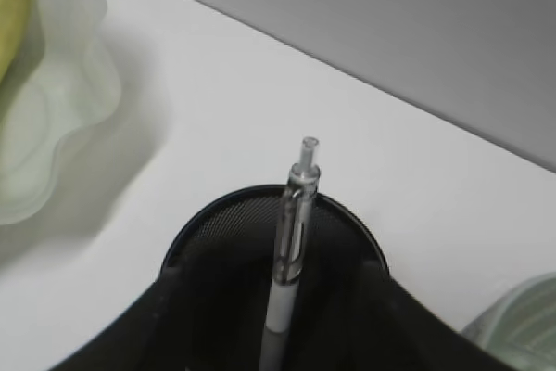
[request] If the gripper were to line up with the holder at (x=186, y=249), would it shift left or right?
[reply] Left.
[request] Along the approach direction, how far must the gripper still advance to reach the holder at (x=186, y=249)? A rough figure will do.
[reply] 5 centimeters forward.
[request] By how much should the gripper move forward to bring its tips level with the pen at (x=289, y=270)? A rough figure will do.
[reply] 3 centimeters or so.
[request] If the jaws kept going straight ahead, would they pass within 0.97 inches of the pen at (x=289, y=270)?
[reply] yep
